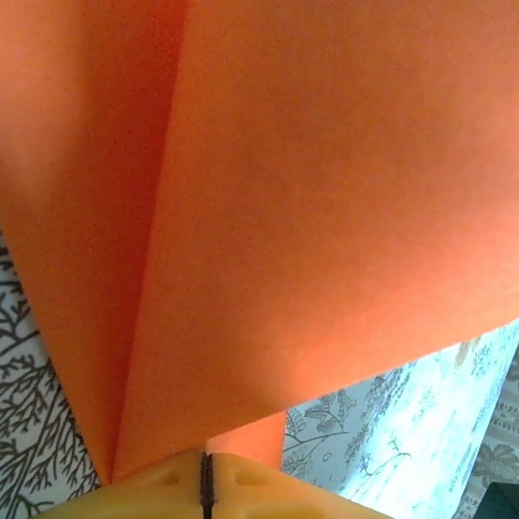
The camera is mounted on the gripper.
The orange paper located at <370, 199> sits 61mm from the gripper's fingertips.
